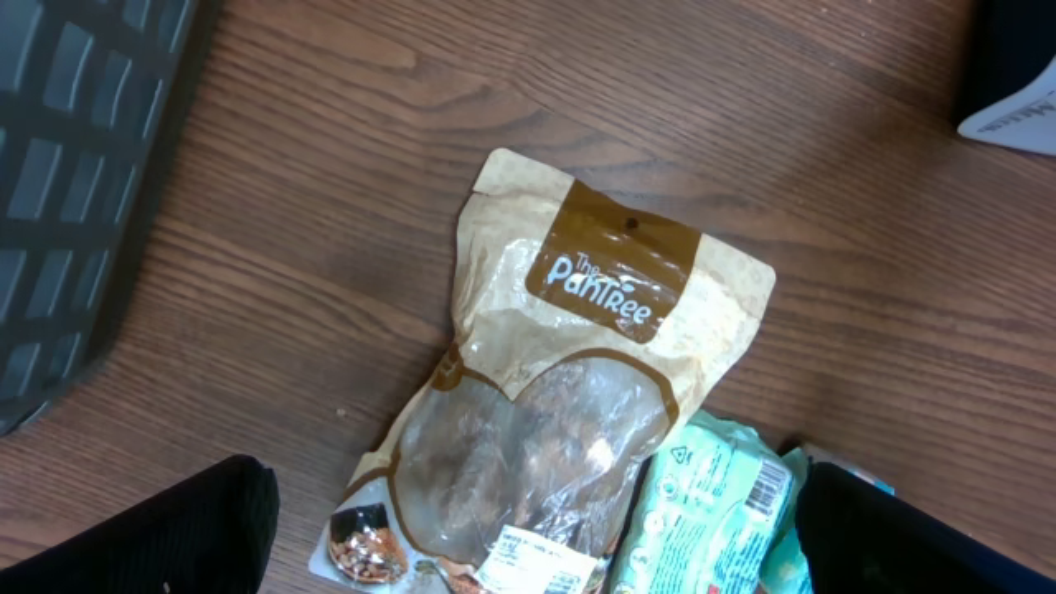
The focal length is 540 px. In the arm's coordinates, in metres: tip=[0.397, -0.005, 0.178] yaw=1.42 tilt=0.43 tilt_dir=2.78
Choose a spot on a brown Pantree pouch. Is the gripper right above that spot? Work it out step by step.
Brown Pantree pouch: at (611, 304)
Going straight down, the gripper lands at: (496, 361)
Offset right in the picture ≈ 0.054 m
Offset up in the picture ≈ 0.025 m
Picture right, in the arm's axes = (cos(yaw), sin(yaw)) = (cos(1.42), sin(1.42)) = (0.150, 0.989)
Picture up, in the arm's axes = (-sin(yaw), cos(yaw)) = (-0.989, 0.150)
Move = offset right × picture right + offset up × picture up = 0.054 × (0.150, 0.989) + 0.025 × (-0.989, 0.150) = (-0.017, 0.057) m
Goal = tip + move = (0.397, -0.005) + (-0.017, 0.057) = (0.380, 0.052) m
Distance to move = √((-0.017)² + 0.057²) = 0.059 m
Lined up (within 0.02 m)? 0.059 ≥ 0.02, so no
